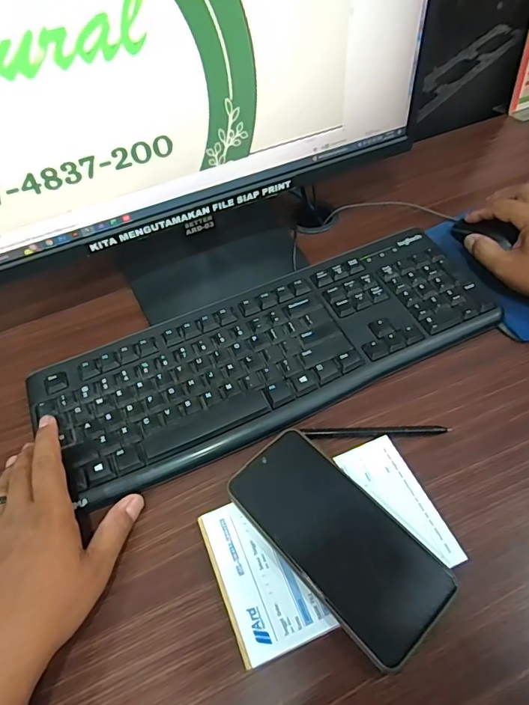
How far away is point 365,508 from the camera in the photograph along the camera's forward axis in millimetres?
339

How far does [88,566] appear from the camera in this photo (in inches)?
12.22

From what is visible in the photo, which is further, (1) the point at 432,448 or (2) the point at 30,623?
(1) the point at 432,448

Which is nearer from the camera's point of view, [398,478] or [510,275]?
[398,478]

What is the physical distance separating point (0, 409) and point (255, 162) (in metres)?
0.344

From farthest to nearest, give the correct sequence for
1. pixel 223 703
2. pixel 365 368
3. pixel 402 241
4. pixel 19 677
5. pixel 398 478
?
pixel 402 241, pixel 365 368, pixel 398 478, pixel 223 703, pixel 19 677

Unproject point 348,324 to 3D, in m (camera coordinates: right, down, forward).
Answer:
(0.081, -0.027, 0.439)

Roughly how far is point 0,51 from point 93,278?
0.893 ft

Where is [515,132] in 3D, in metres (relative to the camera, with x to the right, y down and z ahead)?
(0.373, -0.329, 0.678)

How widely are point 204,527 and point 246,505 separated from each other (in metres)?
0.037

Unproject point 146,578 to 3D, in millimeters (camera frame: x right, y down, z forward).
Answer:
(-88, 168, 338)

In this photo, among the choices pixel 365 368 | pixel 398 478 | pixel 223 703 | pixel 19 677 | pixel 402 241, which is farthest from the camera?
pixel 402 241

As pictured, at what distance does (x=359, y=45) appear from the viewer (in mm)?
412

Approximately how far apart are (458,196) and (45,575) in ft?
2.096

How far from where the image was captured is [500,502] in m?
0.352

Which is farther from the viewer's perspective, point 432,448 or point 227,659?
point 432,448

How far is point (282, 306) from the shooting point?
0.454 m

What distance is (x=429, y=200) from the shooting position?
60.5cm

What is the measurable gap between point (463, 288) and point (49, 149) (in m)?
0.392

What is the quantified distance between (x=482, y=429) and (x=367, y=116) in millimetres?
326

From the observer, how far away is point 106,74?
345mm

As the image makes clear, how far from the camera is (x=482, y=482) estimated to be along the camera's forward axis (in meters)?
0.360

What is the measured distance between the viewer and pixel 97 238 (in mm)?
434
